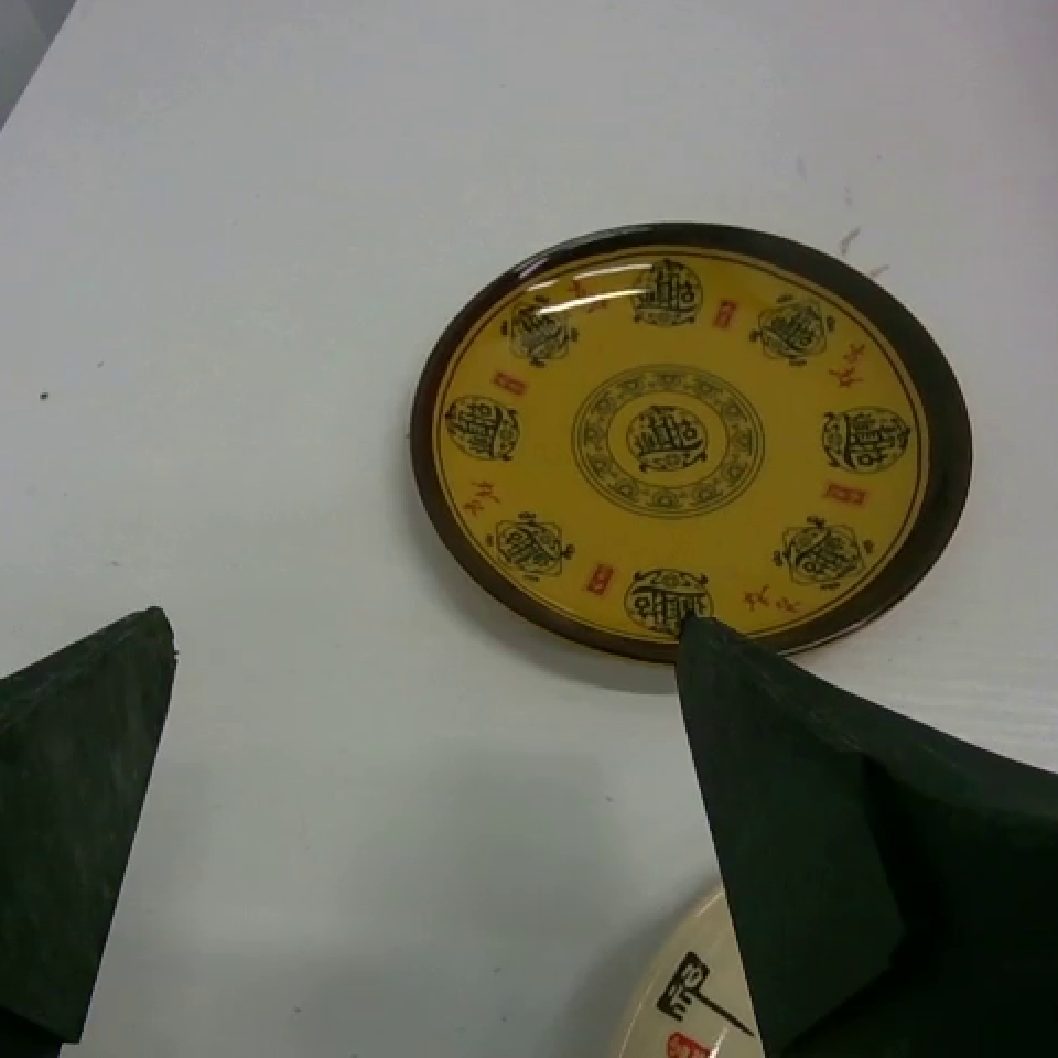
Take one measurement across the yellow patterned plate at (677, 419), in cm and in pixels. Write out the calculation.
Actual span ≈ 14.9 cm
Opposite edges: (414, 461), (966, 420)
Span in the image = √((966 - 414)² + (461 - 420)²) = 554 px
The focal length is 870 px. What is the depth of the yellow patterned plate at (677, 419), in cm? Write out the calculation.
Depth = focal length × actual span / span in the image = 870 × 14.9 / 554 = 23.4 cm
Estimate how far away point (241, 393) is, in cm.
28.6
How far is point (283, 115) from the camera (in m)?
0.366
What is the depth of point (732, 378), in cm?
26.0
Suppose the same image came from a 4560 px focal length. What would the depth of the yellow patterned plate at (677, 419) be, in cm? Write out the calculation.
Depth = focal length × actual span / span in the image = 4560 × 14.9 / 554 = 122.6 cm
